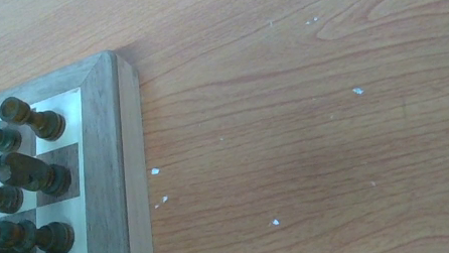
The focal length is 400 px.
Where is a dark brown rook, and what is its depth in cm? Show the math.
Position in the image: (27, 172)
Endpoints: (28, 190), (35, 158)
Size in the image = √((35 - 28)² + (190 - 158)²) = 33 px
Physical size ≈ 1.6 cm
Depth = focal length × physical size / size in the image = 400 × 1.6 / 33 = 19.4 cm
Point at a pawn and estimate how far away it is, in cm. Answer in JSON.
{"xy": [5, 139], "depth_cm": 22.4}
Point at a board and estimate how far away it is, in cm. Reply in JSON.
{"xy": [93, 92], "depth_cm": 22.0}
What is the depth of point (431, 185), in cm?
17.1
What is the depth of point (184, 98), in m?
0.227
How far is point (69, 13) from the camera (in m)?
0.278
